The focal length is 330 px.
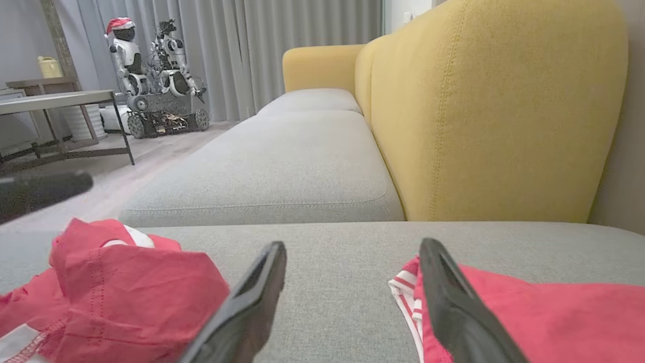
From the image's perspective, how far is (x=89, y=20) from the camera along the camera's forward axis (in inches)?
141.43

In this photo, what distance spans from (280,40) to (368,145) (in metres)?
3.047

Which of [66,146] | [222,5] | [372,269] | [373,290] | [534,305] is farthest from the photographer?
[222,5]

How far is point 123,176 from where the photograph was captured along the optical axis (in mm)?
2066

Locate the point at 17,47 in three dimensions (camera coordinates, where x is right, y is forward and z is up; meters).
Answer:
(-2.363, 2.806, 1.035)

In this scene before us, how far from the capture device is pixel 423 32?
0.607m

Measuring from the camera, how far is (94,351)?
0.569ft

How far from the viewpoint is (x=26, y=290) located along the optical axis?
0.260m

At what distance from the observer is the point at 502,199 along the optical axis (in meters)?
0.533

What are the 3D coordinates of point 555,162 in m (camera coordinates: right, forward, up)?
(0.367, 0.506, 0.031)

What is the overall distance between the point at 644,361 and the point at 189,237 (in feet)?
1.433

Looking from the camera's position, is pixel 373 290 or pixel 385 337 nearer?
pixel 385 337

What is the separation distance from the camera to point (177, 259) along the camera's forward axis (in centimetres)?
23.0

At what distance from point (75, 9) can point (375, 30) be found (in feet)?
9.370

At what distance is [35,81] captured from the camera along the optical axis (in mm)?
2642

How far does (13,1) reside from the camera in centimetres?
279.8

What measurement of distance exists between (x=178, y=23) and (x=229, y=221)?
11.938ft

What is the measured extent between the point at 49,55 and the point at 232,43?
1563 mm

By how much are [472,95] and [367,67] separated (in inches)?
51.64

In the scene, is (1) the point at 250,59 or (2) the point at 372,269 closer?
(2) the point at 372,269

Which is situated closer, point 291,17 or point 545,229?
point 545,229

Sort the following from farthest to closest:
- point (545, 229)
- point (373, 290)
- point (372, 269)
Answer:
point (545, 229)
point (372, 269)
point (373, 290)

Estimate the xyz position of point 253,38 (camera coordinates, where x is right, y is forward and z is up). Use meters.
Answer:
(-0.691, 3.655, 1.436)
